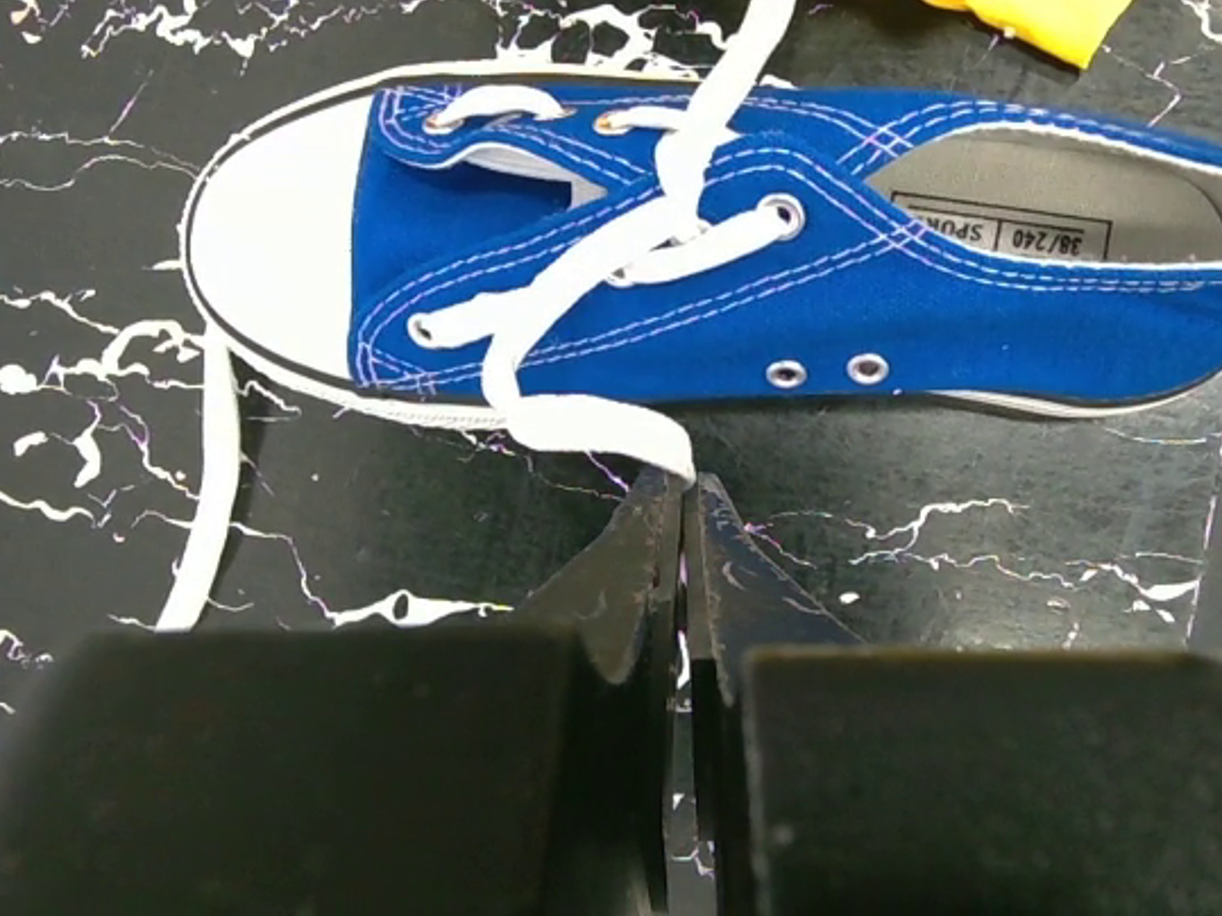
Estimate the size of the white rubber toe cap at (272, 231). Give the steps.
Physical size ≈ 5.5 cm
Edges: (263, 351), (281, 123)
Apparent size = √((281 - 263)² + (351 - 123)²) = 229 px
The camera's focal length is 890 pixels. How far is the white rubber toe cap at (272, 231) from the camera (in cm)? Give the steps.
Depth = focal length × physical size / apparent size = 890 × 5.5 / 229 = 21.4 cm
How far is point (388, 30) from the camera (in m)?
0.25
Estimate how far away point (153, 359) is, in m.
0.26
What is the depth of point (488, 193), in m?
0.20
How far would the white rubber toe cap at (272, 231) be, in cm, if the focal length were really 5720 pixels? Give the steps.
Depth = focal length × physical size / apparent size = 5720 × 5.5 / 229 = 137.4 cm
